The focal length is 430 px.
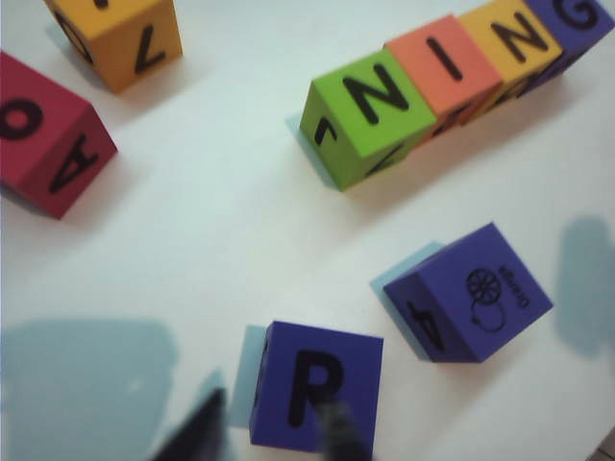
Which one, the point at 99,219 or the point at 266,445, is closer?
the point at 266,445

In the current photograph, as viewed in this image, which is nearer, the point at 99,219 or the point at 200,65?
the point at 99,219

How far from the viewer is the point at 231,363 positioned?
0.755ft

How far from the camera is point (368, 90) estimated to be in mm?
233

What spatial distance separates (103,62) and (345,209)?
0.156m

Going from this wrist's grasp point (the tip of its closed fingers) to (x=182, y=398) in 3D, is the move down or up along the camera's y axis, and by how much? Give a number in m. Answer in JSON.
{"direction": "down", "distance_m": 0.046}

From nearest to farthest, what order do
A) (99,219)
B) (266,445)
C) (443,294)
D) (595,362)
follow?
(266,445) < (443,294) < (99,219) < (595,362)

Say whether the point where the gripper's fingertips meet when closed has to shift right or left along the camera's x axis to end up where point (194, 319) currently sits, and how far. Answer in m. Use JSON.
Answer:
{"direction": "left", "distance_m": 0.055}

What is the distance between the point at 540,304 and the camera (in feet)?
0.705

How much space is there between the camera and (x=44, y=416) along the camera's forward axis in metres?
0.209

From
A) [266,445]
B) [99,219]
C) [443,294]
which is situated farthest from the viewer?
[99,219]

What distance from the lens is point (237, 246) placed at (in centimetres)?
24.9

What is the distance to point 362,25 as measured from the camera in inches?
12.14

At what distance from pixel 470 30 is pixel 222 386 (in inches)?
9.63

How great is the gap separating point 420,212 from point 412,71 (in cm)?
8.4

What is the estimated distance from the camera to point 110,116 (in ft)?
0.846

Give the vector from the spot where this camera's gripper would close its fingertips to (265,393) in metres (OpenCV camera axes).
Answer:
(-0.011, 0.029, 0.086)

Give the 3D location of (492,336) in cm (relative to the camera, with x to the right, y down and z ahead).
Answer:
(8.3, 4.9, 20.5)

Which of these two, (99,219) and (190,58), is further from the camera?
(190,58)

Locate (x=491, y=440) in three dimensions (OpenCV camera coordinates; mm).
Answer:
(97, 116, 243)

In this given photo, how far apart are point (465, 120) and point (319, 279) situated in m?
0.146

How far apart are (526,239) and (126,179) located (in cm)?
24.7

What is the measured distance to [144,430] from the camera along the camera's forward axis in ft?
0.705

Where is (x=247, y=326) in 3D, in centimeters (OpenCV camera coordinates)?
(-3.7, 5.1, 23.7)

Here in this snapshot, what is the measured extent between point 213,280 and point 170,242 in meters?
0.032

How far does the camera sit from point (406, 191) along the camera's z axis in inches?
10.90

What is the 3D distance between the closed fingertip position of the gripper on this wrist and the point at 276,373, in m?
0.092
